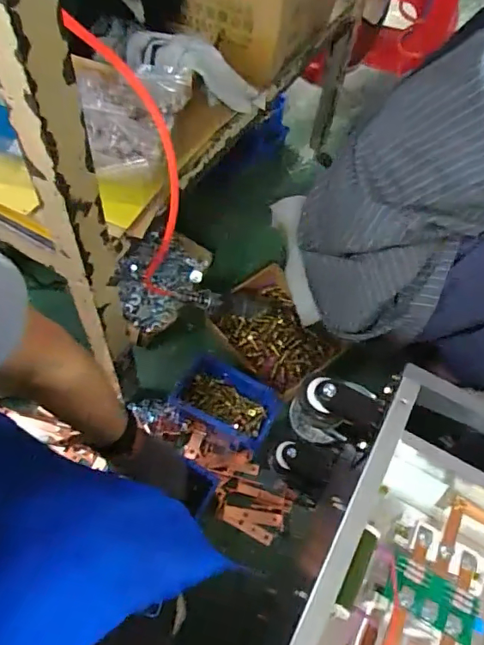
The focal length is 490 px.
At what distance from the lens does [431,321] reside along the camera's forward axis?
63.4 cm

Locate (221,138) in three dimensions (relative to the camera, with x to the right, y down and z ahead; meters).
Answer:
(-0.027, -0.249, 0.657)

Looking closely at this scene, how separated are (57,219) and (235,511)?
50.6 centimetres

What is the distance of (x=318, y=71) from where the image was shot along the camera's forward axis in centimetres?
135.0

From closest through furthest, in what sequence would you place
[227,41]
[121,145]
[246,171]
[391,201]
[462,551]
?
[462,551] < [121,145] < [391,201] < [227,41] < [246,171]

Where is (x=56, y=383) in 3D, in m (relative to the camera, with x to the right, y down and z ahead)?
(-0.175, 0.058, 0.457)

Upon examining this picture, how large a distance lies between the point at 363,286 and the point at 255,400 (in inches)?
10.76

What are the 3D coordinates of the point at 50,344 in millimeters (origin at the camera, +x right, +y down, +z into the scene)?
(-170, 19, 430)

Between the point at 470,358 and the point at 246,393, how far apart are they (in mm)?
349

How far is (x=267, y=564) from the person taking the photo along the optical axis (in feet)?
2.30

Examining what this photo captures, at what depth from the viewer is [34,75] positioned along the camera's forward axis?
32.9 cm

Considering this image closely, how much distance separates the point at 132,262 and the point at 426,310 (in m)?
0.54

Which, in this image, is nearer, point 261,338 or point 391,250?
point 391,250

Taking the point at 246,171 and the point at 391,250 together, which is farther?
the point at 246,171

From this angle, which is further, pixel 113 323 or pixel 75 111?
pixel 113 323

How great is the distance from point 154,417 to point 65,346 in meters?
0.39

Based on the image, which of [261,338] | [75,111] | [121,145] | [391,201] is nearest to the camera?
[75,111]

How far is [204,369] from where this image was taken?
32.27 inches

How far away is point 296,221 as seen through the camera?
95.3 centimetres

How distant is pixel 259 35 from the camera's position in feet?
2.26

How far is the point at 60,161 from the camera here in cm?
39.3

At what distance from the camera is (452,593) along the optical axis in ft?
1.48

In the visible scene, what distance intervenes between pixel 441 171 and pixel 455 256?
107 millimetres
